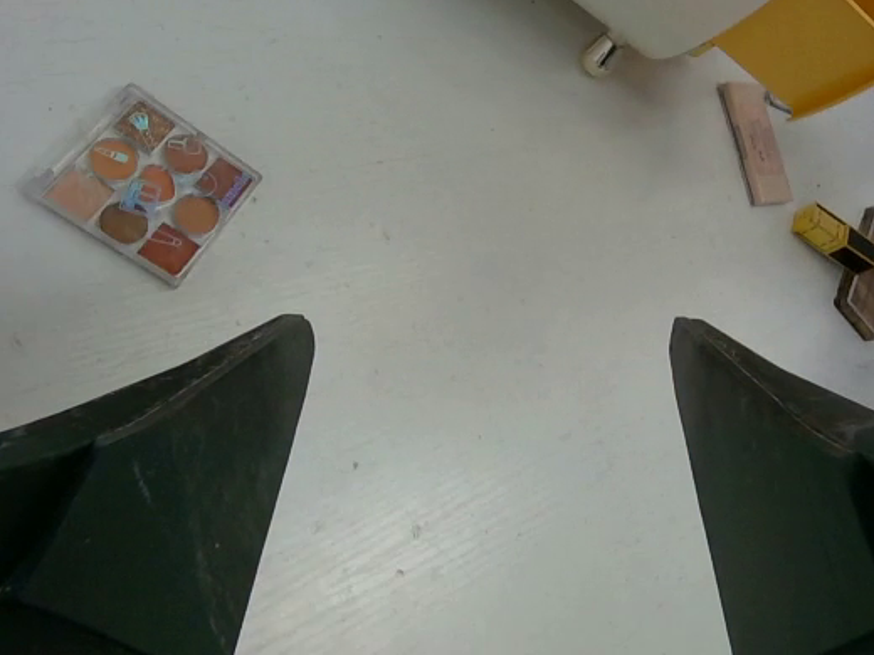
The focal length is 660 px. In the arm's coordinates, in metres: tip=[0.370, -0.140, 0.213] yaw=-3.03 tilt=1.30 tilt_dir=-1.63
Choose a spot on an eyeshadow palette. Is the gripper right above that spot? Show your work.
Eyeshadow palette: at (148, 185)
Spot straight below the gripper: (283, 421)
Gap right in the picture: about -0.075 m
Gap up in the picture: about 0.097 m
Picture right, in the arm's axes = (cos(yaw), sin(yaw)) = (cos(-3.03), sin(-3.03)) = (-0.994, -0.111)
Picture up, in the arm's axes = (-sin(yaw), cos(yaw)) = (0.111, -0.994)
Move = gap right * picture right + gap up * picture up = -0.075 * (-0.994, -0.111) + 0.097 * (0.111, -0.994) = (0.085, -0.088) m
Goal = tip + move = (0.370, -0.140) + (0.085, -0.088) = (0.455, -0.228) m
Distance to move = sqrt(0.085^2 + (-0.088)^2) = 0.122 m
Lined up (within 0.02 m)? 0.122 >= 0.02, so no
